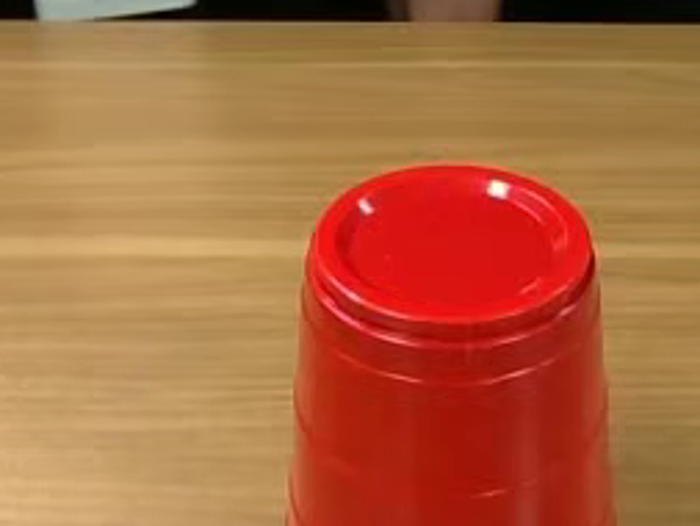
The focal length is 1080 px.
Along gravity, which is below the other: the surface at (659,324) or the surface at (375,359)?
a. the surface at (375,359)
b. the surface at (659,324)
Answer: b
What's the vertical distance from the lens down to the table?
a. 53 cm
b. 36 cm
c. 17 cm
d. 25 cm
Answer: d
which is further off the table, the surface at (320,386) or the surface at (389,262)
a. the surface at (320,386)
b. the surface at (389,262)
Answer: b
